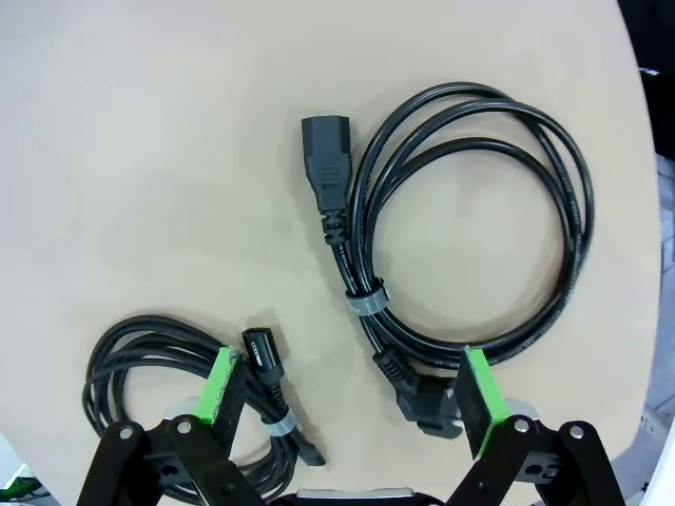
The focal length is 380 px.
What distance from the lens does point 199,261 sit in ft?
0.652

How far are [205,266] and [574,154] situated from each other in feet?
0.703

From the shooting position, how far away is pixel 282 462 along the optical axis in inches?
9.09

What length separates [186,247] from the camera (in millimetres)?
196

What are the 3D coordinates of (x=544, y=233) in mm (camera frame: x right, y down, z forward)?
(123, -17, 205)

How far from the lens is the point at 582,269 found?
214 mm

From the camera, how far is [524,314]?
8.68 inches

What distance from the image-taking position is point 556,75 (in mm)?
176

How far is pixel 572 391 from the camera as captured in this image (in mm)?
246

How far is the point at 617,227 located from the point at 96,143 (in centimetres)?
32.4

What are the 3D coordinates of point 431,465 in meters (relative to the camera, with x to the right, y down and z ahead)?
(0.071, 0.155, 0.257)

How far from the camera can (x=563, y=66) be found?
0.175 metres

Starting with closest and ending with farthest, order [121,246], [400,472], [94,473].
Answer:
1. [94,473]
2. [121,246]
3. [400,472]

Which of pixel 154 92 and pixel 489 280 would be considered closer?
pixel 154 92

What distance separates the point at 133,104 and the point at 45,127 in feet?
0.210

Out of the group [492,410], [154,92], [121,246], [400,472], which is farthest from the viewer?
[400,472]

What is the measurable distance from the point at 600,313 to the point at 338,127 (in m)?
0.219

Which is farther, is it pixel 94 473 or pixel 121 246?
pixel 121 246

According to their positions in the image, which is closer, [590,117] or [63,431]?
[590,117]

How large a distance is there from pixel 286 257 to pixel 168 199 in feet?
0.234

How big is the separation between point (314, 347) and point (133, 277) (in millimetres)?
114

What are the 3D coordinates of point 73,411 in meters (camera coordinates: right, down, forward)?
(-0.205, 0.116, 0.228)

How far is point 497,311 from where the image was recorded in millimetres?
218
